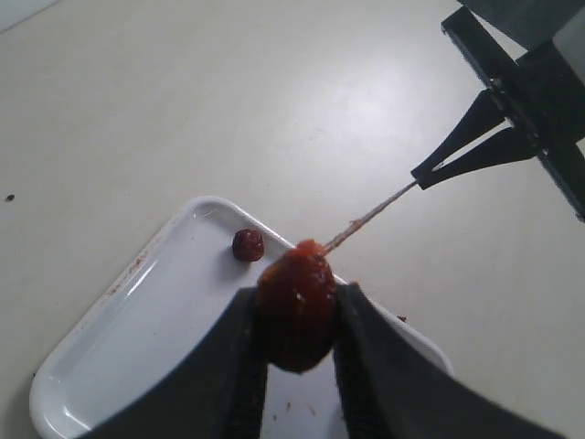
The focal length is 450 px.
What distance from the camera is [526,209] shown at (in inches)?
21.39

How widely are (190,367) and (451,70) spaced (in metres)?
0.66

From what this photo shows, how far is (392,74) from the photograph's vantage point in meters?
0.58

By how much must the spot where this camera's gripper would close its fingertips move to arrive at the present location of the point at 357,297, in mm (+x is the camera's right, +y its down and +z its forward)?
(14, -9, -13)

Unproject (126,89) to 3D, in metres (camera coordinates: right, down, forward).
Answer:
(-0.143, -0.096, 0.395)

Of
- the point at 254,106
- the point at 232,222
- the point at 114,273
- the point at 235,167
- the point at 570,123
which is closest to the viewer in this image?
the point at 570,123

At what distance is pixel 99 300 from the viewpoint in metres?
0.29

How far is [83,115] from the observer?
0.36m

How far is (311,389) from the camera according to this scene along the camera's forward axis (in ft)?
1.06

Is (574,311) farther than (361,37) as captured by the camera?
No

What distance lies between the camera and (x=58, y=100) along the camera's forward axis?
0.36 metres

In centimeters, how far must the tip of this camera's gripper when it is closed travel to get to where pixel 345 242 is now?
29.0

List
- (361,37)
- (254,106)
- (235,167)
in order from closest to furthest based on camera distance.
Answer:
(235,167), (254,106), (361,37)

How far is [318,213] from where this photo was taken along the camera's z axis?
1.347ft

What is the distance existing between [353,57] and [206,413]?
55.0 cm

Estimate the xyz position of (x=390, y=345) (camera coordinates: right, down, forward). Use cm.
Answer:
(1.9, 2.7, 8.5)

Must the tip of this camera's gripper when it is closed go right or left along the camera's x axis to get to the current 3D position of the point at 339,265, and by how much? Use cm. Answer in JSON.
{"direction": "right", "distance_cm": 4.1}

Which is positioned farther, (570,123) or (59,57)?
(59,57)

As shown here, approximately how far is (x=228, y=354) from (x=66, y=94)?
0.35 meters

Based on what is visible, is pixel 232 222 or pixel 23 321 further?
pixel 232 222

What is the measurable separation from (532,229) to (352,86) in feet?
0.88

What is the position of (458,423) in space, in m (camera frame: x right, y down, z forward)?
(0.022, 0.029, 0.059)

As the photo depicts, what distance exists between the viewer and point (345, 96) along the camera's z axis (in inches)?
20.36

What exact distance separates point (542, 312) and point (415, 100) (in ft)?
0.93

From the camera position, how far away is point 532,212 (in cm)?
54.6

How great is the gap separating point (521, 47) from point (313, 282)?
2.768ft

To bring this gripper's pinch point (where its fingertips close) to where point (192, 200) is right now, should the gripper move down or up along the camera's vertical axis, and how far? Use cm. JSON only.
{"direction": "up", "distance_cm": 3.1}
